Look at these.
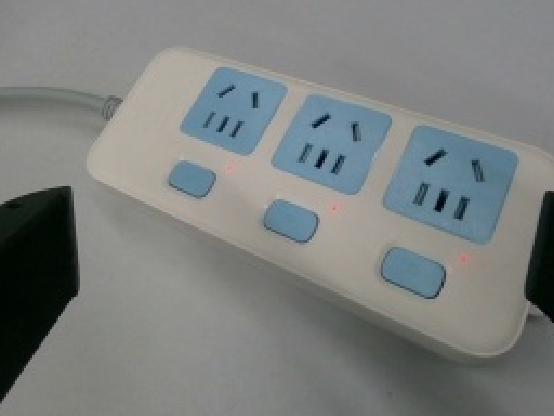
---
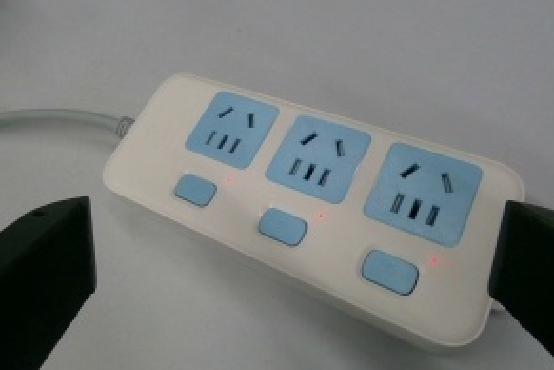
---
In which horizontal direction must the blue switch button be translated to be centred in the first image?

Left.

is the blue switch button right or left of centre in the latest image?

Right.

